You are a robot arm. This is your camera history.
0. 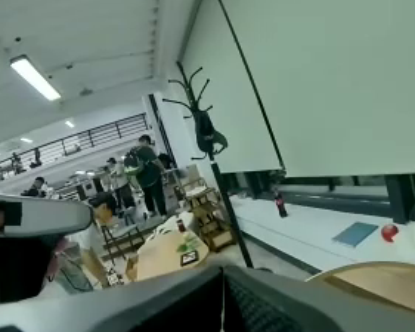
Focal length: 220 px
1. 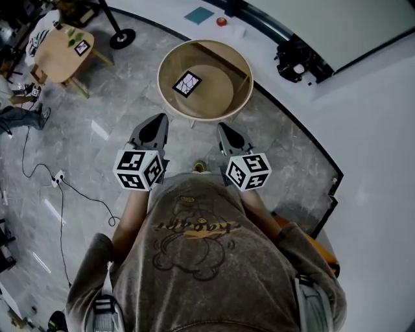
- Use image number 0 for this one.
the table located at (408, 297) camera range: 54 centimetres
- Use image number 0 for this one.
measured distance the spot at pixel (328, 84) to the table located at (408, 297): 100 centimetres
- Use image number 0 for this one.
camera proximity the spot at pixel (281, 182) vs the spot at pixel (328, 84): The spot at pixel (328, 84)
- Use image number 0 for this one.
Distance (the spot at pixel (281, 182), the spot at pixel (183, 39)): 219 centimetres
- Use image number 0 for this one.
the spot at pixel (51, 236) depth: 18 centimetres
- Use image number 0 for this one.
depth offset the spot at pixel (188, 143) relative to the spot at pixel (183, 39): 91 centimetres
